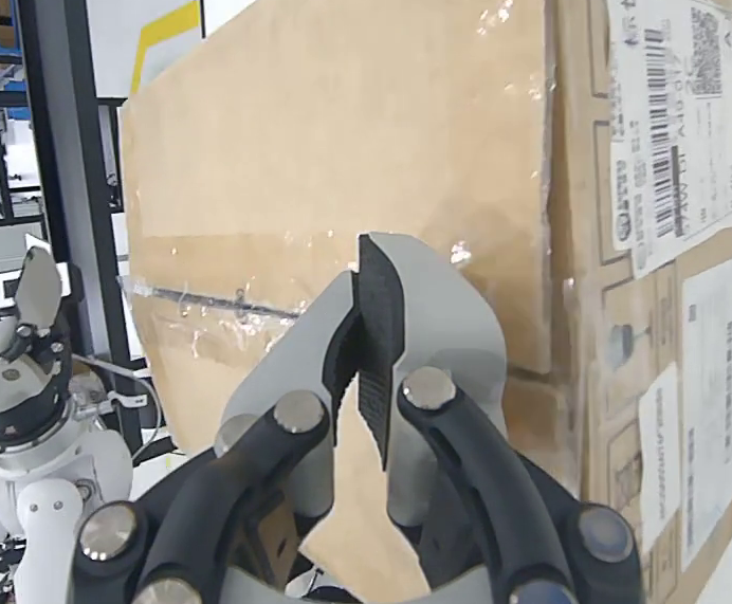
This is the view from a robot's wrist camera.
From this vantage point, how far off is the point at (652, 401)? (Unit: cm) Looks like 14.2 cm.
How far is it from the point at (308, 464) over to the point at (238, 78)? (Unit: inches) They're about 7.0 in apart.
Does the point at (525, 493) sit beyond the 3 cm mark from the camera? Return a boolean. true
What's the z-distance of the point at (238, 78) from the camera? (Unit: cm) Depth: 20.8 cm.
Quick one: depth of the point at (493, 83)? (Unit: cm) The point at (493, 83) sits about 11.3 cm away.
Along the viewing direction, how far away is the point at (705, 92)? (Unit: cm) Roughly 15.6 cm from the viewpoint.
